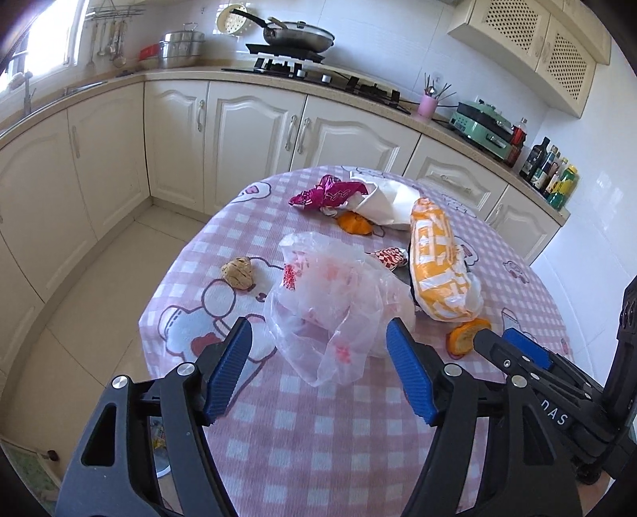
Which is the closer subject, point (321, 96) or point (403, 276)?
point (403, 276)

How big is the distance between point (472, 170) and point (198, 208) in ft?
4.030

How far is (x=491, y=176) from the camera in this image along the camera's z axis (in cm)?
69.9

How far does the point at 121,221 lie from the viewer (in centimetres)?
96.4

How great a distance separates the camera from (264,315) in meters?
0.167

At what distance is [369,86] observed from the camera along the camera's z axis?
856 millimetres

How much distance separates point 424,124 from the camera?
0.667 metres

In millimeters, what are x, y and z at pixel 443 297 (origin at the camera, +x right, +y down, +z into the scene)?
(97, 30, 171)

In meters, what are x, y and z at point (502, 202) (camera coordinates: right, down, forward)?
(0.718, -0.221, 0.744)

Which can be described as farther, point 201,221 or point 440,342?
point 201,221

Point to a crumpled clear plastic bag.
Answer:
(330,302)

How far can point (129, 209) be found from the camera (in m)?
0.994

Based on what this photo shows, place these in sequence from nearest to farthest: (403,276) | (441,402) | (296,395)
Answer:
1. (441,402)
2. (296,395)
3. (403,276)

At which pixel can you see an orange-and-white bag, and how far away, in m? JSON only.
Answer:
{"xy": [438, 259], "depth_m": 0.189}

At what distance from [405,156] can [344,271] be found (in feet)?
2.479

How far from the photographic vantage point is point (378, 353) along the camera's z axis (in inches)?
6.07

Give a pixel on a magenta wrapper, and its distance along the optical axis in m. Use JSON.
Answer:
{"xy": [327, 195], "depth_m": 0.248}

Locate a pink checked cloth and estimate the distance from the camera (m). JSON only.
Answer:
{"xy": [318, 437], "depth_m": 0.117}

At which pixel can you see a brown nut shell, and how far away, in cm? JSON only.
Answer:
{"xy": [237, 273], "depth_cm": 17.2}

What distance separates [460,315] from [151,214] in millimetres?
1456

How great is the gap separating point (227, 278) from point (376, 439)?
0.499 ft

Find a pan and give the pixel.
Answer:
[299,34]

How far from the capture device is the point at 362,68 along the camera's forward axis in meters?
0.978
